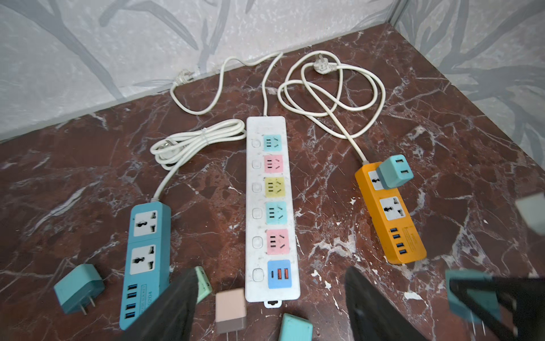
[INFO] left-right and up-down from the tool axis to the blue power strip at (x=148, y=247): 18.4 centimetres left, then 14.1 centimetres down
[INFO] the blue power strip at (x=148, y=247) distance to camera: 29.0 centimetres
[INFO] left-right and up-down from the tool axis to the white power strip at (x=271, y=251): 0.2 centimetres right, then 14.8 centimetres down
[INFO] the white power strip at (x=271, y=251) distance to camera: 29.3 centimetres
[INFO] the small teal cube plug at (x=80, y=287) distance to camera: 27.1 centimetres
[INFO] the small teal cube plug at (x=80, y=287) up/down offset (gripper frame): 17.3 centimetres down
